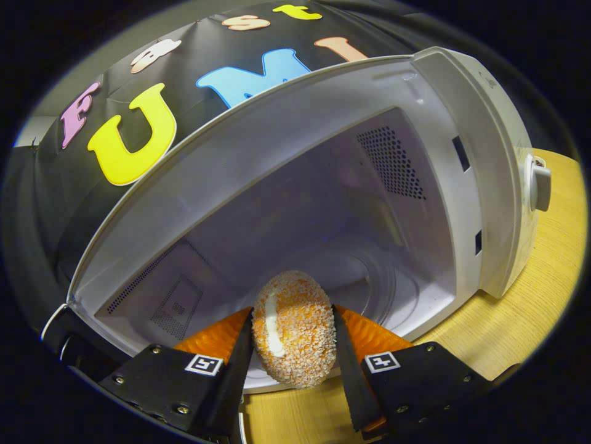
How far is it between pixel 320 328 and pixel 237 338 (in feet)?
0.17

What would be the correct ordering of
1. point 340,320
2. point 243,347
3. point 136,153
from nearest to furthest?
point 243,347 < point 340,320 < point 136,153

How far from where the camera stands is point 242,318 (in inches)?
4.71

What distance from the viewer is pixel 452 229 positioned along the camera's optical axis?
98 millimetres

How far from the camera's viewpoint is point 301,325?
0.352 feet

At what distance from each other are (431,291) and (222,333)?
17.0 centimetres

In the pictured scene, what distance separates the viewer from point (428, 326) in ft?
0.39

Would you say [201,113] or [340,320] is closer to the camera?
[340,320]

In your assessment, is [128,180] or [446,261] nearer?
[446,261]

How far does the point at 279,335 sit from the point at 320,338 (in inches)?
1.01

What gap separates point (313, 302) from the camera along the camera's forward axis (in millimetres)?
120

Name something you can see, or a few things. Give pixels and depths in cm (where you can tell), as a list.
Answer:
- open microwave [327,203]
- food [293,330]: 10.5 cm

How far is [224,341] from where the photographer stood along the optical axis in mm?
86

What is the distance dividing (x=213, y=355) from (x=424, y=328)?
16.0 cm

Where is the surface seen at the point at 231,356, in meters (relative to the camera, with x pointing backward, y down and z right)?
(-0.073, 0.075, -0.031)

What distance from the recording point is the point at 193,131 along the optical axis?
16.28 inches

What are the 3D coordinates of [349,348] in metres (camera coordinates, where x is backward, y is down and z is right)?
(-0.081, 0.075, 0.029)

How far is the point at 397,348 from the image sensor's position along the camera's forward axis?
0.236 ft
